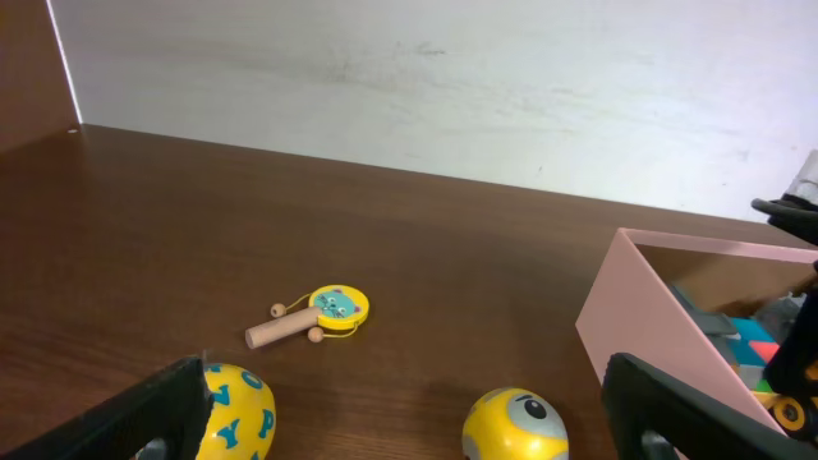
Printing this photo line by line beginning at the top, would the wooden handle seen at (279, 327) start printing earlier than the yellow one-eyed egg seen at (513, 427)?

Yes.

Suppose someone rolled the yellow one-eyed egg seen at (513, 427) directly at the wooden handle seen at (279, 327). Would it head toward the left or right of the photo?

Left.

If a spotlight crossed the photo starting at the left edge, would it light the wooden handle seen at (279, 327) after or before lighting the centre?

Before.

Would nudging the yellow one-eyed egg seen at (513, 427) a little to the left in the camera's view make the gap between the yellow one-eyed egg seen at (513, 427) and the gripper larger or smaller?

Smaller.

